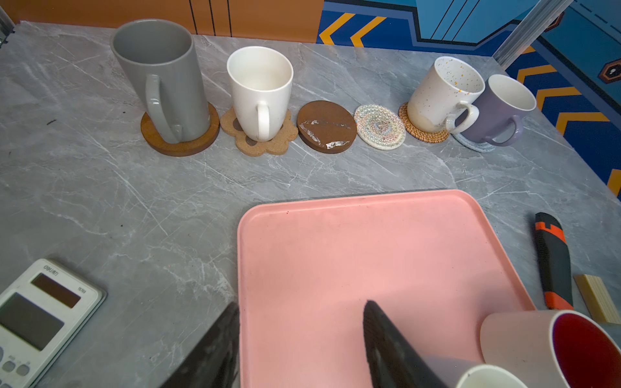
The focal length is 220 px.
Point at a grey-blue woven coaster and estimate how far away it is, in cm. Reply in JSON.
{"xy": [474, 145], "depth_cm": 43.4}
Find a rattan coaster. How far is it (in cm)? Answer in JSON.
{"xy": [424, 130], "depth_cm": 42.0}
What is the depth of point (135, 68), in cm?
22.1
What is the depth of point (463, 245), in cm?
32.8
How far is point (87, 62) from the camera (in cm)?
37.3
